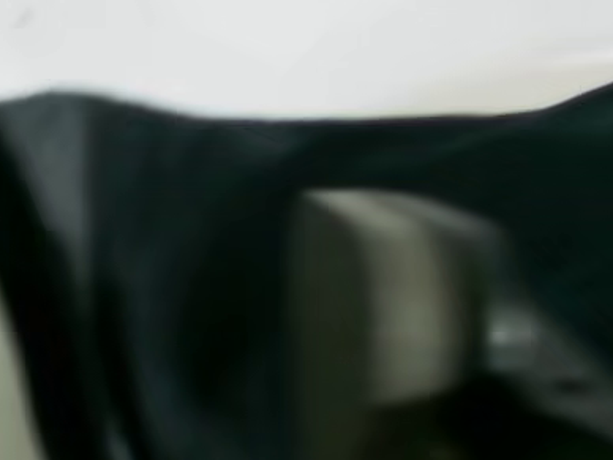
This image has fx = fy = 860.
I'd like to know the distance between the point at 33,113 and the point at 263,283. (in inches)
2.2
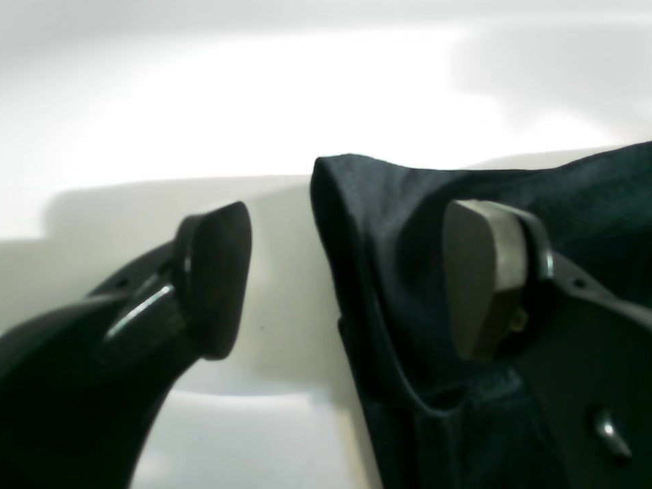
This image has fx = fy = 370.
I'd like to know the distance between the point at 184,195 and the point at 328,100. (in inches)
3.2
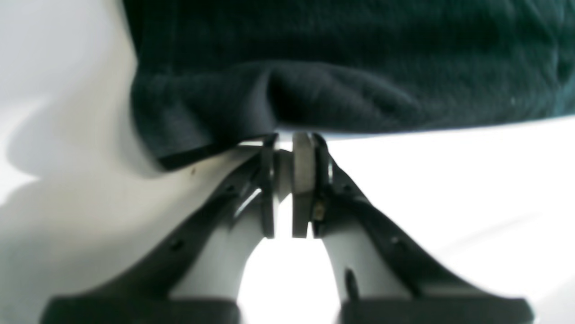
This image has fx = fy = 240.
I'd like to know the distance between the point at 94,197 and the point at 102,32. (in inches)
3.4
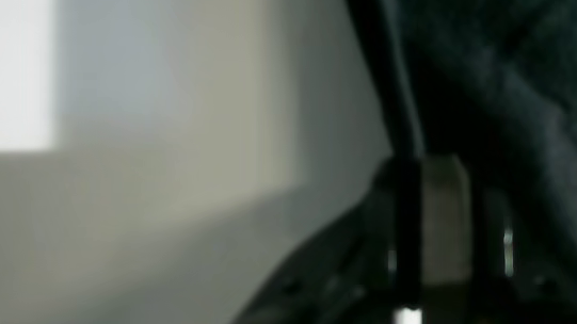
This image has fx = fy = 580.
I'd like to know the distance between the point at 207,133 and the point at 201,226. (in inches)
0.8
